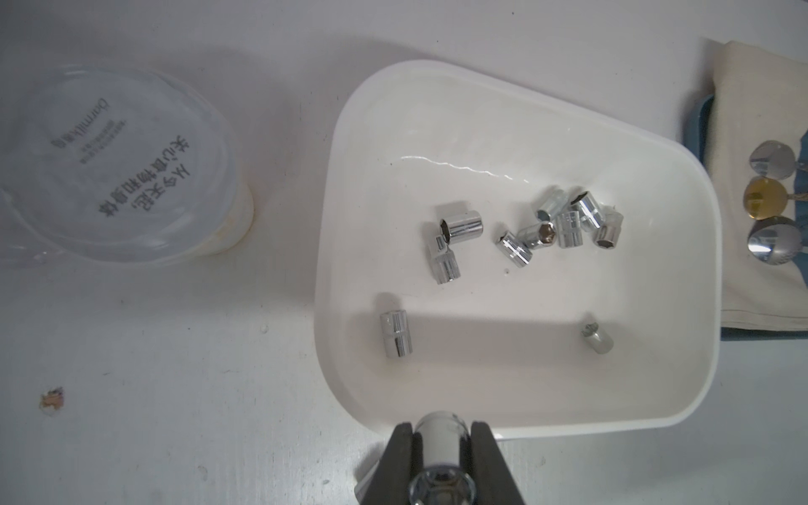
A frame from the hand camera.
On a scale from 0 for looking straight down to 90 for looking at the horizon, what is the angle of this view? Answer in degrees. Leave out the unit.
14
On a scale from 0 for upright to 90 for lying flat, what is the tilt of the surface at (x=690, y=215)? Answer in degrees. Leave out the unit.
4
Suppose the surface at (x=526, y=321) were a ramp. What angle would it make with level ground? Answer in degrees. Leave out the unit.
1
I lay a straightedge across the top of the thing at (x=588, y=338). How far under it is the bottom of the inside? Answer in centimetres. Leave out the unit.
6.6
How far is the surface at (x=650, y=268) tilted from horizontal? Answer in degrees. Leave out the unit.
84
